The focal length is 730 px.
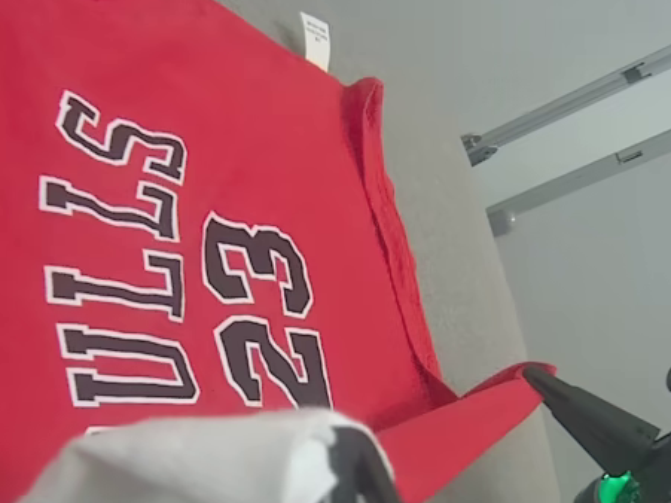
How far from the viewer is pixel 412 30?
101.8 centimetres

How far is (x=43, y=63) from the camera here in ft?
0.85

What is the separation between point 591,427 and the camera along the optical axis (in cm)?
39.4

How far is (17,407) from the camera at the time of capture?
20.4 cm

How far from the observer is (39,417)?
20.9cm

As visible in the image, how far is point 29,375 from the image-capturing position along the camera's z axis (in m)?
0.21

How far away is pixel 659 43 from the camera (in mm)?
1166

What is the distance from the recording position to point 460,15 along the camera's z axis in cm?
101.4

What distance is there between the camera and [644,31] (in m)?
1.13
